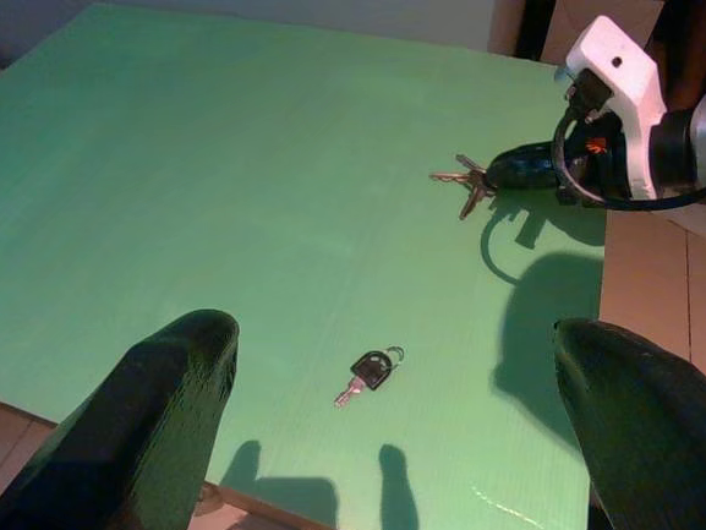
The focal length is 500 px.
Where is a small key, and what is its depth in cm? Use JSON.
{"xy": [376, 366], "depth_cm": 30.9}
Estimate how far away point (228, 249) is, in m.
0.369
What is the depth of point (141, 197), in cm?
40.4
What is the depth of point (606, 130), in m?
0.277
